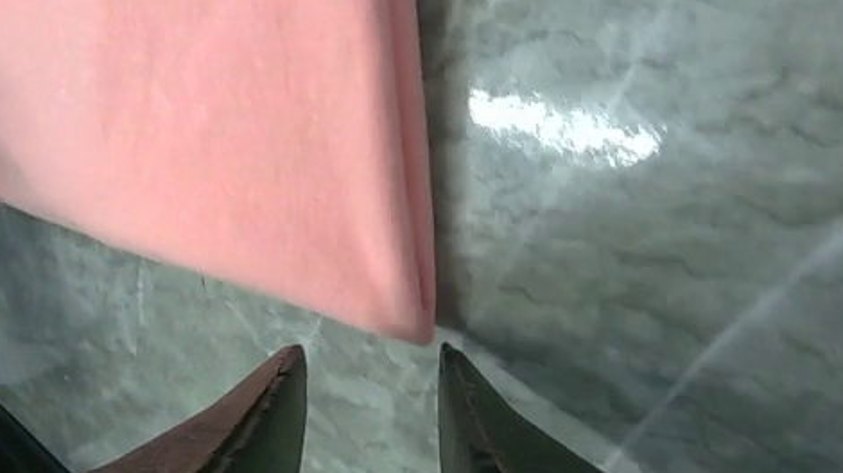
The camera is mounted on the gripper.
Question: left or right of the jaws: the pink cloth near [162, 40]
(a) left
(b) right
Answer: a

Question: how far in front of the tool tip is the pink cloth near [162, 40], along the approach
(a) 3.5 centimeters
(b) 7.4 centimeters
Answer: b

